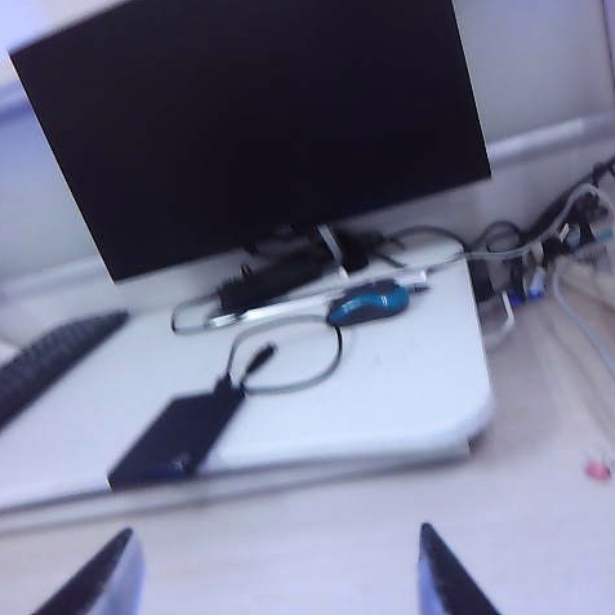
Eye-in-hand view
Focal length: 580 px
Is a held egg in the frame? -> no
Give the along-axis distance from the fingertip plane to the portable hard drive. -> 31 cm in the pointing direction.
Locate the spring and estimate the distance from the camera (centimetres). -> No spring in view, so I can't say.
